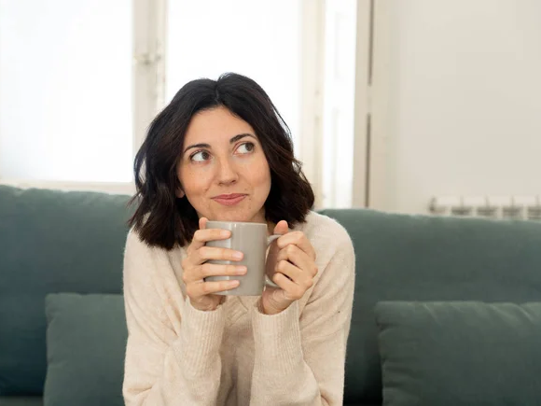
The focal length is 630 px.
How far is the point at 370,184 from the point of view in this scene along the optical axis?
92.1 inches

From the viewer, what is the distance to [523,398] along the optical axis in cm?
137

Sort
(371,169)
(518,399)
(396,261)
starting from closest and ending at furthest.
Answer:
(518,399)
(396,261)
(371,169)

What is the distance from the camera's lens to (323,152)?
244 centimetres

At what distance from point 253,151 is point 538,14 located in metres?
1.90

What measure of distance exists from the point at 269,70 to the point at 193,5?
15.2 inches

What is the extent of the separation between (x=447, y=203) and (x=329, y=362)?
141 cm

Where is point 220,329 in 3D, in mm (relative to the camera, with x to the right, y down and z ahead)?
(-79, 199, 998)

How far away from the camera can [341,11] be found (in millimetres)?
2425

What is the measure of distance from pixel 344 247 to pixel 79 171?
1.60 meters

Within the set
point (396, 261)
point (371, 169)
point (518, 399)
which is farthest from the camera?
point (371, 169)

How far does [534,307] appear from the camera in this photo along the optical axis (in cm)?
151

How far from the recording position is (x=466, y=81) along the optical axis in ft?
7.94

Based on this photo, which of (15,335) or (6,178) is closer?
(15,335)

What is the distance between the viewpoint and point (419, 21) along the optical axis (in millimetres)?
2406

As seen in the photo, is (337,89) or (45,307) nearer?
(45,307)

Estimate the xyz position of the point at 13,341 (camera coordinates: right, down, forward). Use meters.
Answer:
(-0.65, 0.35, 1.59)

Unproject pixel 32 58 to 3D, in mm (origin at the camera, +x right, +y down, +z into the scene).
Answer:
(-933, -566, 2473)

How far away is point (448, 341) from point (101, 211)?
3.06ft

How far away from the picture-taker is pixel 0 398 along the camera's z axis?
1586 mm

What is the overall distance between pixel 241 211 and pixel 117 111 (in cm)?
163

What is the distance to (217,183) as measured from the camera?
1.00 m
